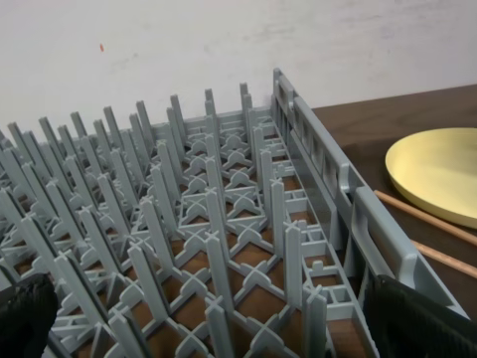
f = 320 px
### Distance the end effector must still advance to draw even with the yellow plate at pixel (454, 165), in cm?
approximately 27.0 cm

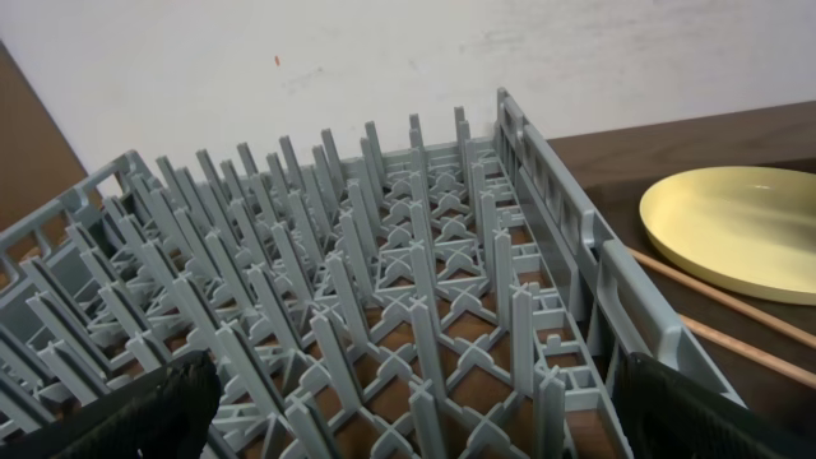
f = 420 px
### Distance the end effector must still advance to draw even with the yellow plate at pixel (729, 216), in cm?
approximately 26.5 cm

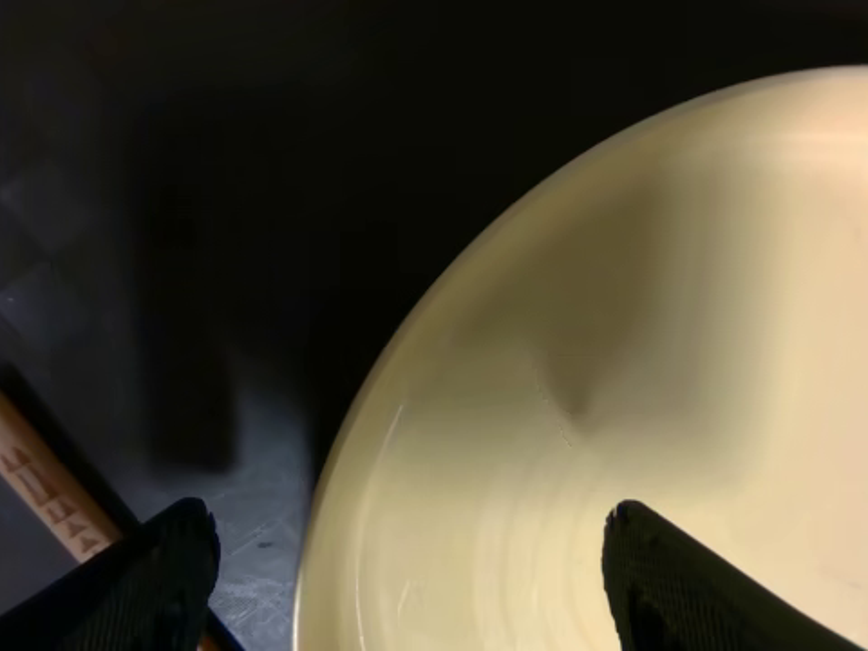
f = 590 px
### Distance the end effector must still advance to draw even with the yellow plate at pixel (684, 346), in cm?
approximately 2.7 cm

